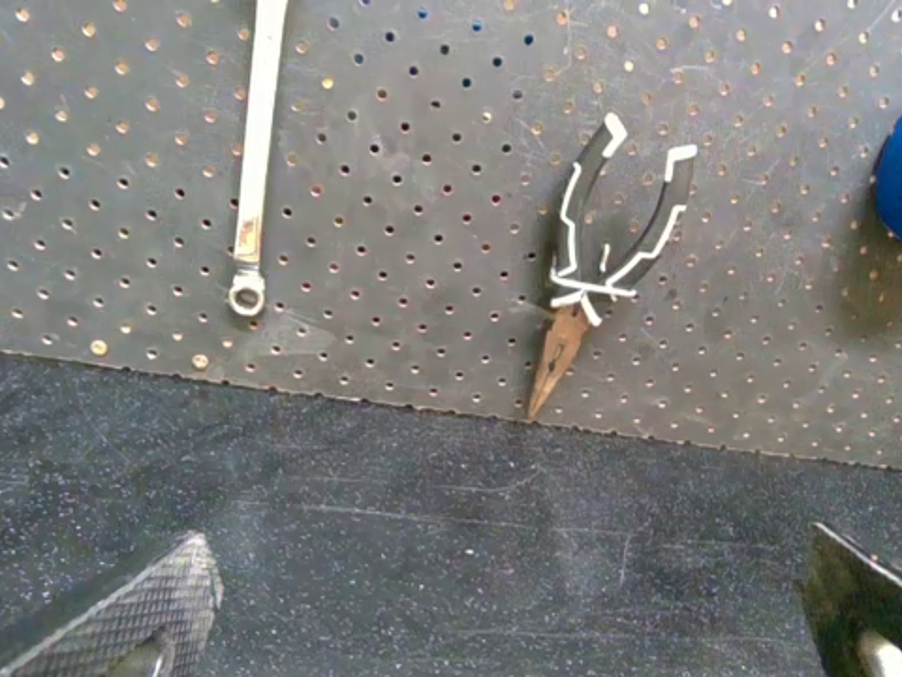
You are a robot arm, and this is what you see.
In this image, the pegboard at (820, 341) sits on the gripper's right.
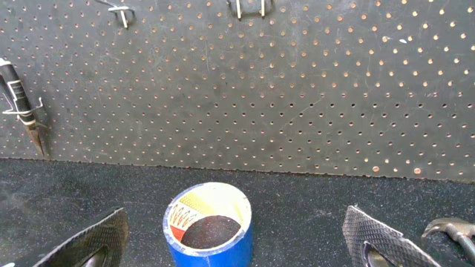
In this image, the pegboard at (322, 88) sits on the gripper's right.
